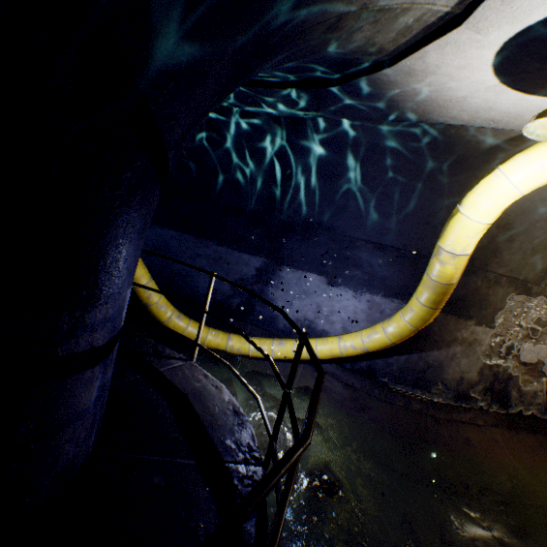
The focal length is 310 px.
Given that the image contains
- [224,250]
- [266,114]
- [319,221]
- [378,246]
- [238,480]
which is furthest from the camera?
[224,250]

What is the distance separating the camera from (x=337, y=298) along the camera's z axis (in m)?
6.30

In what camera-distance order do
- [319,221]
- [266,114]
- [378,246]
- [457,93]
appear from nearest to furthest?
1. [457,93]
2. [266,114]
3. [378,246]
4. [319,221]

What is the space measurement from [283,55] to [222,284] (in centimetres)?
555

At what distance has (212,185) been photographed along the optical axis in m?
7.01

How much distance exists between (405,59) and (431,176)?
7.67ft

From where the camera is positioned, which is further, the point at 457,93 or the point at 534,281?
the point at 534,281

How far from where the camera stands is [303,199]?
251 inches

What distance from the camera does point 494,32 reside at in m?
2.23

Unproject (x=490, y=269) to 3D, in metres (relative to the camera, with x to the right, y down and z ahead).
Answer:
(3.66, -0.06, 5.22)

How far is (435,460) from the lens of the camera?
4837 millimetres

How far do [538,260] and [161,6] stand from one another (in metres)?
6.33

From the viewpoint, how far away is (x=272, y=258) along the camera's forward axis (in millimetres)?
7041

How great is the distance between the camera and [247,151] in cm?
622

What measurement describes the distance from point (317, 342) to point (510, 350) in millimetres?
3592

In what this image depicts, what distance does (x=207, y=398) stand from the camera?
3444 mm

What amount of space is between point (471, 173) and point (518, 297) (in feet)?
8.64

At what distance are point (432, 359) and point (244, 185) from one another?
5.10 m

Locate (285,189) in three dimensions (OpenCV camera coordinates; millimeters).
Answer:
(244, -1763, 6496)

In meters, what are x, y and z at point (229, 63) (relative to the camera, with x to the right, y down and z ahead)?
(-0.26, -1.26, 1.86)

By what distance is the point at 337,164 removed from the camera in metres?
5.50

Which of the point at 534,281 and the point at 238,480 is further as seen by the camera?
the point at 534,281

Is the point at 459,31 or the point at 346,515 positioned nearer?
the point at 459,31
